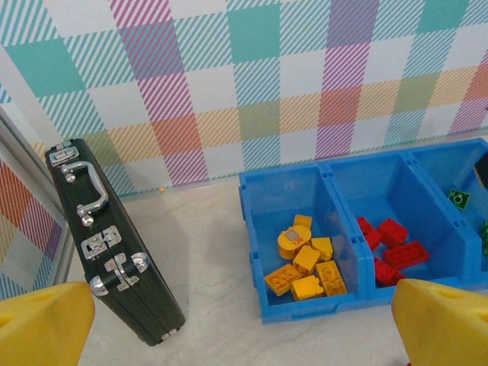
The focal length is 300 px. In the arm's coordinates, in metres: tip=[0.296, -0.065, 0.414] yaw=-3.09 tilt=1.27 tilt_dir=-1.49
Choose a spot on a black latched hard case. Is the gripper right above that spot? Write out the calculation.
Black latched hard case: pixel (114, 243)
Spot straight below the gripper: below the picture
Offset right in the picture ≈ -0.153 m
Offset up in the picture ≈ 0.152 m
Picture right, in the arm's axes = (cos(yaw), sin(yaw)) = (cos(-3.09), sin(-3.09)) = (-0.999, -0.052)
Picture up, in the arm's axes = (-sin(yaw), cos(yaw)) = (0.052, -0.999)
Move = offset right × picture right + offset up × picture up = -0.153 × (-0.999, -0.052) + 0.152 × (0.052, -0.999) = (0.161, -0.144) m
Goal = tip + move = (0.296, -0.065) + (0.161, -0.144) = (0.457, -0.209) m
Length of the move = √(0.161² + (-0.144)²) = 0.216 m
Lined up (within 0.02 m)? 0.216 ≥ 0.02, so no
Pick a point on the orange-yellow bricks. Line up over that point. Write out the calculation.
Orange-yellow bricks: pixel (305, 267)
Spot straight below the gripper: below the picture
Offset right in the picture ≈ 0.080 m
Offset up in the picture ≈ 0.217 m
Picture right, in the arm's axes = (cos(yaw), sin(yaw)) = (cos(-3.09), sin(-3.09)) = (-0.999, -0.052)
Picture up, in the arm's axes = (-sin(yaw), cos(yaw)) = (0.052, -0.999)
Move = offset right × picture right + offset up × picture up = 0.080 × (-0.999, -0.052) + 0.217 × (0.052, -0.999) = (-0.069, -0.221) m
Goal = tip + move = (0.296, -0.065) + (-0.069, -0.221) = (0.227, -0.286) m
Length of the move = √((-0.069)² + (-0.221)²) = 0.232 m
Lined up before moving (within 0.02 m)? 0.232 ≥ 0.02, so no
